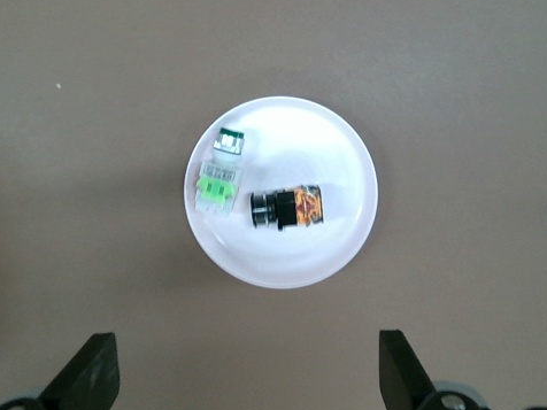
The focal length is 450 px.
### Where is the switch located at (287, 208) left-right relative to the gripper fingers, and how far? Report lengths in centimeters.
Looks like 2.3 centimetres to the right.

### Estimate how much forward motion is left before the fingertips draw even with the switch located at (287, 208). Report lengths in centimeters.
Something like 25.4 centimetres.

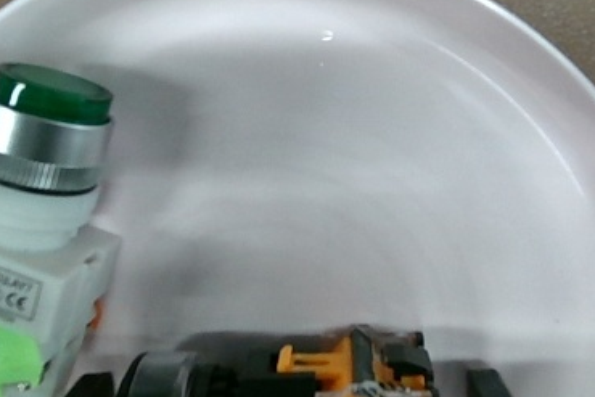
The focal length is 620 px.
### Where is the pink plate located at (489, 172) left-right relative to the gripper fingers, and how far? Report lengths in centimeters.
Looks like 4.6 centimetres to the right.

